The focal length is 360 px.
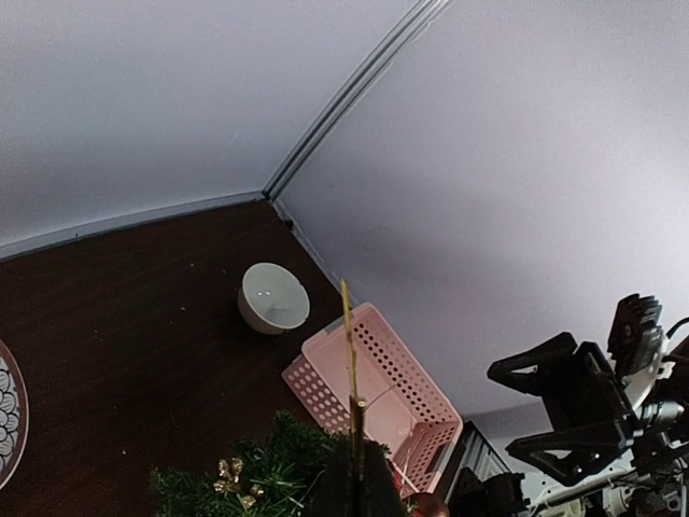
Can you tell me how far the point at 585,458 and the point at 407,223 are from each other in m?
0.555

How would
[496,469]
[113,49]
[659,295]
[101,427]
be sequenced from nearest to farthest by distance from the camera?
[113,49] < [101,427] < [659,295] < [496,469]

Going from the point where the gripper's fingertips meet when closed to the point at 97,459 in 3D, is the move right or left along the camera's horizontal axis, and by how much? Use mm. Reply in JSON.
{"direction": "left", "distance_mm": 279}

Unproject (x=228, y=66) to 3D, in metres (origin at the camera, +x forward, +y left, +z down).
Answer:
(0.425, 0.172, -0.279)

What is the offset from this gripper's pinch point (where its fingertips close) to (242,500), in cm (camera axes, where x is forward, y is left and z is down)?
(8.6, 6.7, 8.4)

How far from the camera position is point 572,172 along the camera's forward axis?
53.5 centimetres

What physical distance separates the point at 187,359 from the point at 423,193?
0.500 m

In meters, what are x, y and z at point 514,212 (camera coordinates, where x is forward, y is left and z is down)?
(0.603, -0.288, -0.102)

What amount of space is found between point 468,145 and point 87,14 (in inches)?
23.72

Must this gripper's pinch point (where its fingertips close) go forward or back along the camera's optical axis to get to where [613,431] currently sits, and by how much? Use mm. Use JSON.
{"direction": "forward", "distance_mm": 94}

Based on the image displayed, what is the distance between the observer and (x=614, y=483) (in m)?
0.577

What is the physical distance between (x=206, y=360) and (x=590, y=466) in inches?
18.07

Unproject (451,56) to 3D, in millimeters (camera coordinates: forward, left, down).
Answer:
(573, -180, -392)

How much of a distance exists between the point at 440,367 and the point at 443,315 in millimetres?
126

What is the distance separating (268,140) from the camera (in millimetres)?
661

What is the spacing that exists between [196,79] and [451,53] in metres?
0.447

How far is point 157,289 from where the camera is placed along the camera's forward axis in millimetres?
472

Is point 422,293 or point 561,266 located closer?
point 561,266

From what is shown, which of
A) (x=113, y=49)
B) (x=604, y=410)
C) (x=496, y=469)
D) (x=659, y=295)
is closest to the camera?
(x=604, y=410)

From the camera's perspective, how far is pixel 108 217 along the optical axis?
485 mm

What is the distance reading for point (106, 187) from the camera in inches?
17.12

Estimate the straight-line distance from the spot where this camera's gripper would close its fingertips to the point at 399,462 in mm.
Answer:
547

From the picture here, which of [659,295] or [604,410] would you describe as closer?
[604,410]

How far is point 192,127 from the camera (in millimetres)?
479

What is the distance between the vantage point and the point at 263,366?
51.9 centimetres

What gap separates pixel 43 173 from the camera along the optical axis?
32.4 cm

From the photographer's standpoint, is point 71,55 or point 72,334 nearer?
point 71,55
